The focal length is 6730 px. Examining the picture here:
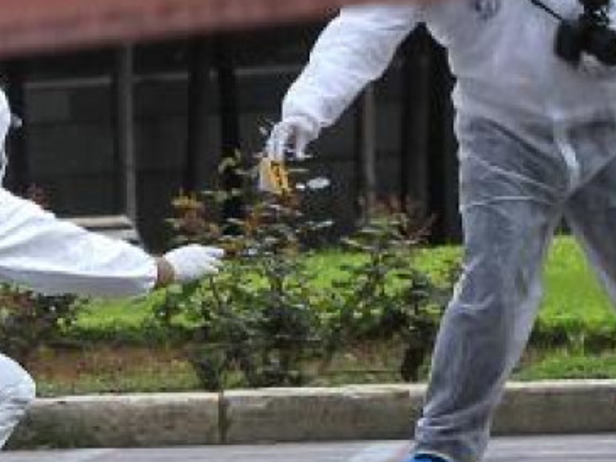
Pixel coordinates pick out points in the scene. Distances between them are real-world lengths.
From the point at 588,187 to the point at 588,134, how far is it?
0.17 metres

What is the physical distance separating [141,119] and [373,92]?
2674 millimetres

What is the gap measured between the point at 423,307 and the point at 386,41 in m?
8.65

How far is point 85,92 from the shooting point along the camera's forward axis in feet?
235

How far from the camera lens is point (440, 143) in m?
65.8

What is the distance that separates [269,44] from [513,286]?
53.7 m

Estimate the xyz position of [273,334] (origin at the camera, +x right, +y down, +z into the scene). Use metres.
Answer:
(-0.14, 0.42, 27.68)

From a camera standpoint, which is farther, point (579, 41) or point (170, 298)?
point (170, 298)

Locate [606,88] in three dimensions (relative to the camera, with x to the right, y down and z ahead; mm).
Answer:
(839, -399, 18919)

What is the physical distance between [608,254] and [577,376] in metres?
7.65

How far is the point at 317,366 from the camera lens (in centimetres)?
2805

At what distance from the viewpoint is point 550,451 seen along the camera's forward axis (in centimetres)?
2363

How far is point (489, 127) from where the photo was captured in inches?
748

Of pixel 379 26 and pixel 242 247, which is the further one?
pixel 242 247

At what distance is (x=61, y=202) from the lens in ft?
230

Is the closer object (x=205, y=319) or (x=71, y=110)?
(x=205, y=319)

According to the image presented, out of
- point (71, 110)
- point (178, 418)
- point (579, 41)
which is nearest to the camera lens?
point (579, 41)

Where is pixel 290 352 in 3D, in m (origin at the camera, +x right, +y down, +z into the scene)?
(-0.07, 0.50, 27.72)

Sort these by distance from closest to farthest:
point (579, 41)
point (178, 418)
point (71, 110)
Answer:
point (579, 41) < point (178, 418) < point (71, 110)

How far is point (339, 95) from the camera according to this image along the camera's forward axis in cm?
1892

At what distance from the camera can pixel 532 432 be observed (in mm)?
25694

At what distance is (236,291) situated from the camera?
2796cm

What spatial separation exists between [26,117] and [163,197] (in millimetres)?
2740
